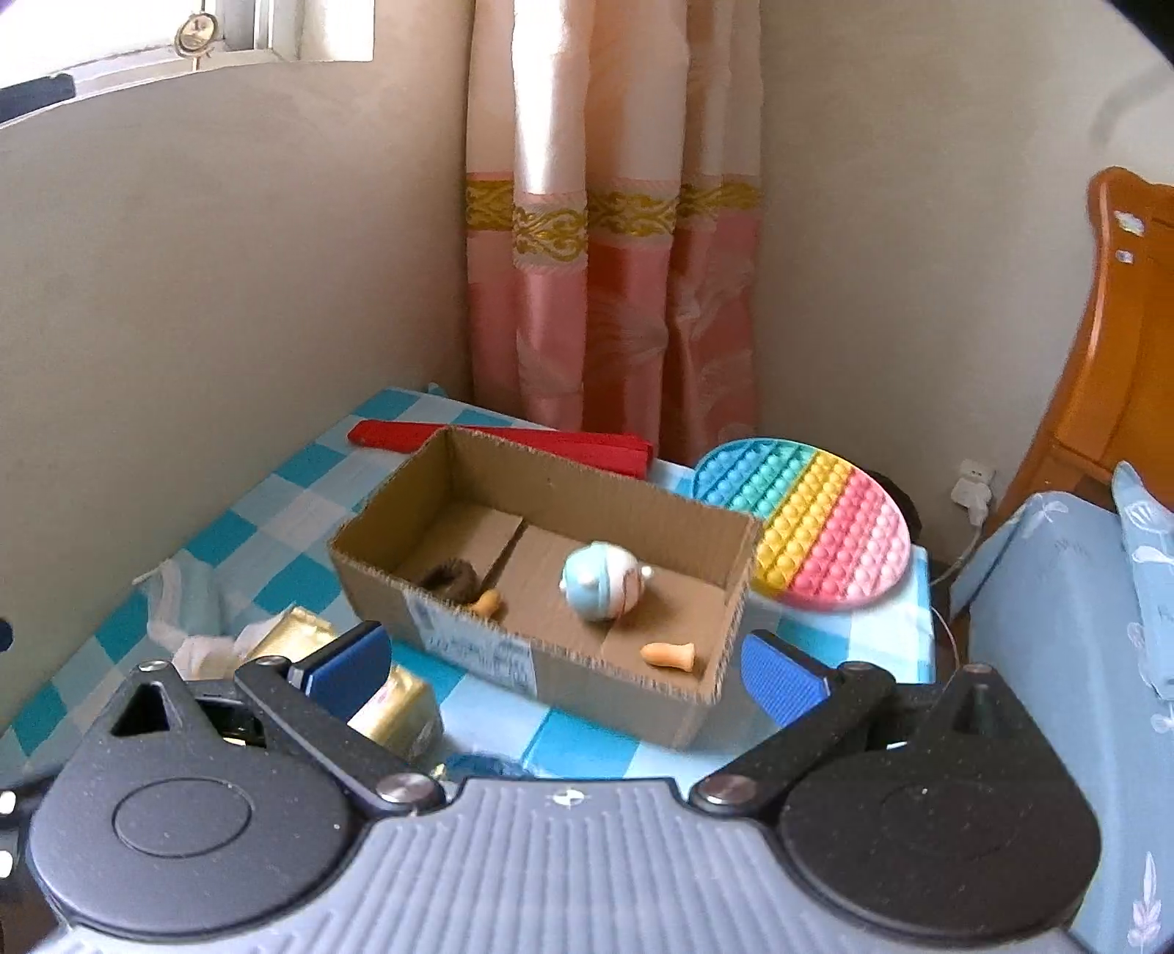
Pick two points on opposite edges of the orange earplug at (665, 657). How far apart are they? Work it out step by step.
Real size ~ 3.2 cm
Edges: (641, 657), (695, 658)
Size in pixels = sqrt((695 - 641)**2 + (658 - 657)**2) = 54 px
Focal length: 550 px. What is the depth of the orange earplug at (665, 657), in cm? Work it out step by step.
Depth = focal length * real size / size in pixels = 550 * 3.2 / 54 = 32.6 cm
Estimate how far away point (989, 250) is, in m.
0.676
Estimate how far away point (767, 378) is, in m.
1.038
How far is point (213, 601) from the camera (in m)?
0.309
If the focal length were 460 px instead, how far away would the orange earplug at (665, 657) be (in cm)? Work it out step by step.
Depth = focal length * real size / size in pixels = 460 * 3.2 / 54 = 27.3 cm
